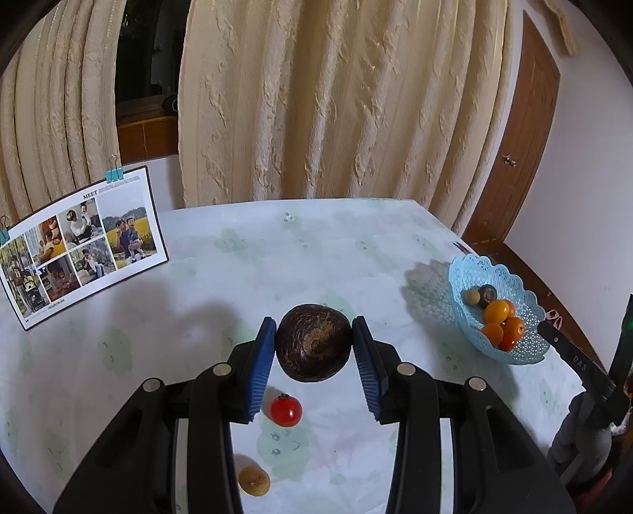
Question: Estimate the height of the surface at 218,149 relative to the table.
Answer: 2.5 in

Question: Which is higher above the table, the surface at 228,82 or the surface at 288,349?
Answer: The surface at 228,82

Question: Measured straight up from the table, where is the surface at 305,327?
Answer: 5.3 in

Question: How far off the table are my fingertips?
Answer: 4.9 in

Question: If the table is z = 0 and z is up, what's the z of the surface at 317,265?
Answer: 0.0 in

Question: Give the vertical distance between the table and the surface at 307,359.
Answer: 5.0 in

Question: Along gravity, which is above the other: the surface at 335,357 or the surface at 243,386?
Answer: The surface at 243,386

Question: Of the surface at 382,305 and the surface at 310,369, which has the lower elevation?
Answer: The surface at 382,305

